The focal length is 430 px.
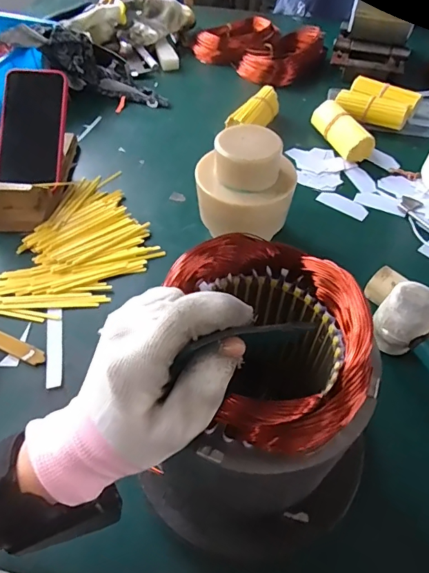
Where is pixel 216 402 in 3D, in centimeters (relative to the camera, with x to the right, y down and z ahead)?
(0.1, 5.5, 20.2)

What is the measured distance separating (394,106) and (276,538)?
0.625 meters

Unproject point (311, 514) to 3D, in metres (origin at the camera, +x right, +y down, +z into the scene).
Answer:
(0.076, 0.178, 0.335)

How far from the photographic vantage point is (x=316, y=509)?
33.7cm

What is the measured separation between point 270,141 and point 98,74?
45.9 centimetres

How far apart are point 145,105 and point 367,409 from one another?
65.3cm

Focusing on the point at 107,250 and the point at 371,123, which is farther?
the point at 371,123

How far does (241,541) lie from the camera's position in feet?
1.066

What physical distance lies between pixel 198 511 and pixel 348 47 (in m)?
0.826

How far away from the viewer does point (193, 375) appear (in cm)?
19.7

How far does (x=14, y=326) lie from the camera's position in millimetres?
449

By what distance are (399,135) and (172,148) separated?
0.361m

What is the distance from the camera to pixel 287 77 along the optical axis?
0.797 metres

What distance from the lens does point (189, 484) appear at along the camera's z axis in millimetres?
339

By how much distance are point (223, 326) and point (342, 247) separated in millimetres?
388

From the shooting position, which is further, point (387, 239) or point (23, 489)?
point (387, 239)

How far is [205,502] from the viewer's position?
1.096 feet

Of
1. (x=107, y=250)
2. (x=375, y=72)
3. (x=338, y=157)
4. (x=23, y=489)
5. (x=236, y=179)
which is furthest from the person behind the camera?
(x=375, y=72)

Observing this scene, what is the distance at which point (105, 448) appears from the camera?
0.702ft

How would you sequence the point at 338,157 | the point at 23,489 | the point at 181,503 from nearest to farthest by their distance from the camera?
the point at 23,489 < the point at 181,503 < the point at 338,157

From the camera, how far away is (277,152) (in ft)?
1.474

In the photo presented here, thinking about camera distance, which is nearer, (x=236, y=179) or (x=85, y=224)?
(x=236, y=179)

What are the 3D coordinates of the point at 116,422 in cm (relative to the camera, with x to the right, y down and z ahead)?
(-4.7, 6.5, 20.3)
